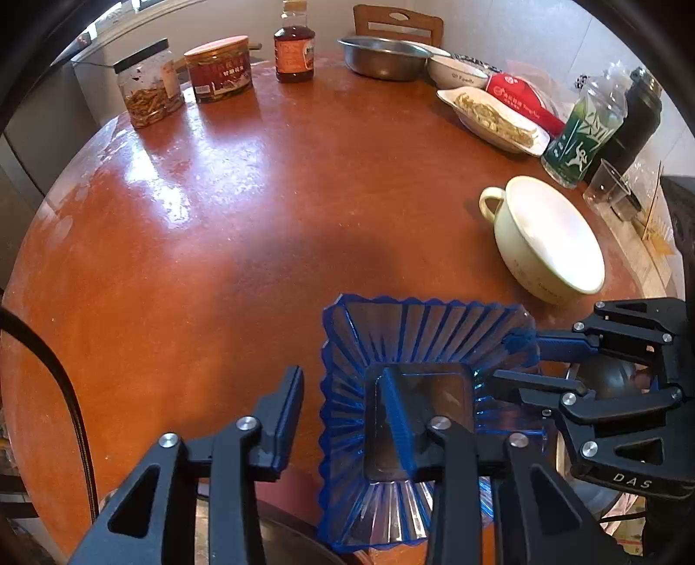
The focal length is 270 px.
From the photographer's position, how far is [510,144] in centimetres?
23.6

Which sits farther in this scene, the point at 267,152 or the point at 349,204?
the point at 267,152

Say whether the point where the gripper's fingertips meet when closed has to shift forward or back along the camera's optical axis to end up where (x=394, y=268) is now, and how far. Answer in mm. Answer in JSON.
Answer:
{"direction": "forward", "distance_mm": 46}

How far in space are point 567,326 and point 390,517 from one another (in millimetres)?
203

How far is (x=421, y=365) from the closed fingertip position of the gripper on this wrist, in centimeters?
5.0

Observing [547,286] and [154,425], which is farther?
[547,286]

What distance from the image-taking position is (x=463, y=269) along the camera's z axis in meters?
0.18

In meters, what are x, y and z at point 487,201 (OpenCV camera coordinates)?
(0.121, -0.087, 0.192)

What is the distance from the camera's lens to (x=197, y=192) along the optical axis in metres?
0.20

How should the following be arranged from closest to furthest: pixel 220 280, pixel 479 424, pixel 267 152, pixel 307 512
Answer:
pixel 307 512
pixel 479 424
pixel 220 280
pixel 267 152

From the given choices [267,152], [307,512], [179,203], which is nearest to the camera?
[307,512]

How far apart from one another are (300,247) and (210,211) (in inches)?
3.42

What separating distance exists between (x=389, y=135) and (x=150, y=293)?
0.27m

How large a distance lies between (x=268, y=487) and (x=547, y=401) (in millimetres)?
149

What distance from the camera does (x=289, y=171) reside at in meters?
0.21

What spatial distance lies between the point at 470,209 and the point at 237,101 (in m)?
0.34

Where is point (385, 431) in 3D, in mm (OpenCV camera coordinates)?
(22, 71, 134)

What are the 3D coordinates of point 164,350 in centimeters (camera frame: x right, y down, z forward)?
(-11.7, 3.0, 14.2)

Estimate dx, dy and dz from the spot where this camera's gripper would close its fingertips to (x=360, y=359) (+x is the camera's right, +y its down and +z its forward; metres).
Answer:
(0.009, -0.004, 0.011)

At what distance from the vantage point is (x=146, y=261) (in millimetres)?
166

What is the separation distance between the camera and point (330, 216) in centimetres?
19.1

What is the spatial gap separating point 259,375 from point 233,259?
0.08 metres

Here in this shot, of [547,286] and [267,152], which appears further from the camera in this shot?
[267,152]

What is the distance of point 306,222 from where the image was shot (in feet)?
0.61

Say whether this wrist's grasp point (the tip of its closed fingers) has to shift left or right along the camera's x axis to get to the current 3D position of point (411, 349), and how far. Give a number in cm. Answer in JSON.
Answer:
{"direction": "right", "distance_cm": 3.8}

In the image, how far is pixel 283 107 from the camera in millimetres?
263

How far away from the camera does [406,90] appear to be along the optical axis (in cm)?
31.6
